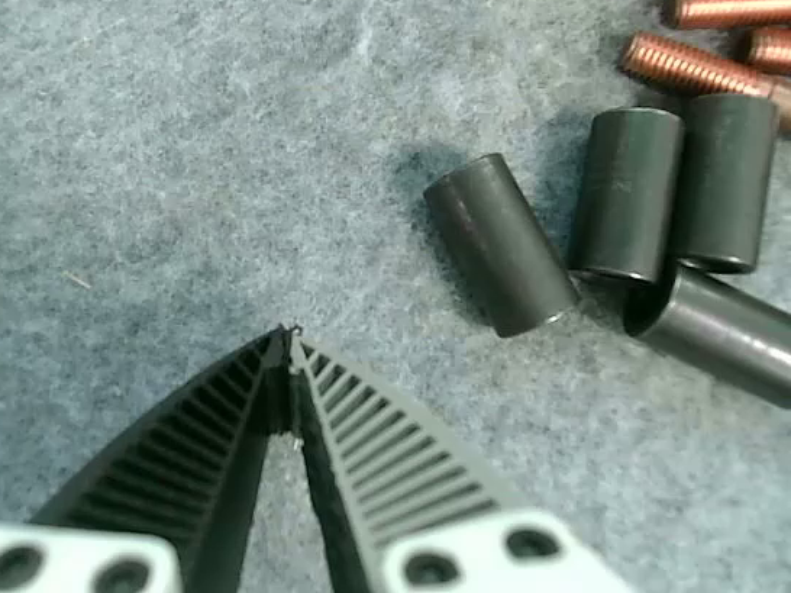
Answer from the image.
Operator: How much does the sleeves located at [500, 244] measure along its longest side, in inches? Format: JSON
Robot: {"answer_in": 1.3}
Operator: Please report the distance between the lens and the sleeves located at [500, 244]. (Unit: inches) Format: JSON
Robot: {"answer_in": 4.9}
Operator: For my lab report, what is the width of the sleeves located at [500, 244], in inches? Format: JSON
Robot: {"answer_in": 0.7}
